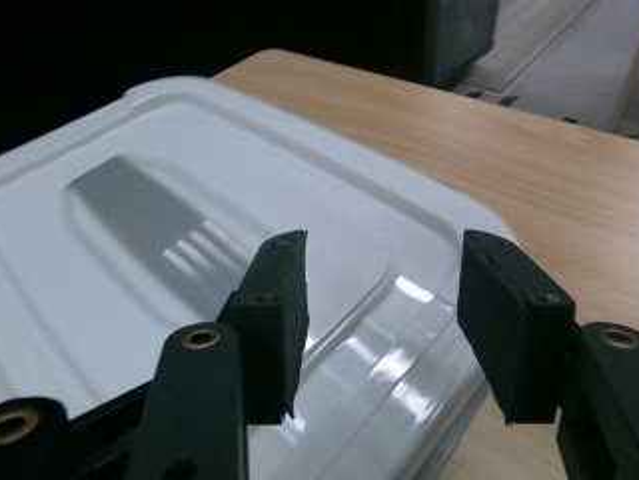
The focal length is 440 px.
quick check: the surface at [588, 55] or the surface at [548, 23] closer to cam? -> the surface at [588, 55]
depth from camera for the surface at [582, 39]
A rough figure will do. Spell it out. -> one hundred ninety-five centimetres
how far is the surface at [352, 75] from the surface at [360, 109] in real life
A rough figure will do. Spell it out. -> nine centimetres
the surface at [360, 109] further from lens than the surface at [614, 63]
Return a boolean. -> false
